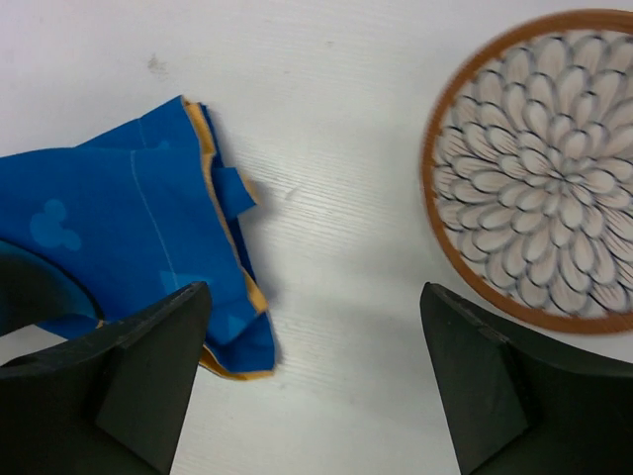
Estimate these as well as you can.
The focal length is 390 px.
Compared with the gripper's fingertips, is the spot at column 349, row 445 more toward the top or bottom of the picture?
bottom
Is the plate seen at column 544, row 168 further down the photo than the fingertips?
no
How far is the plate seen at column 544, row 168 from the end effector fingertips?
21.2 cm
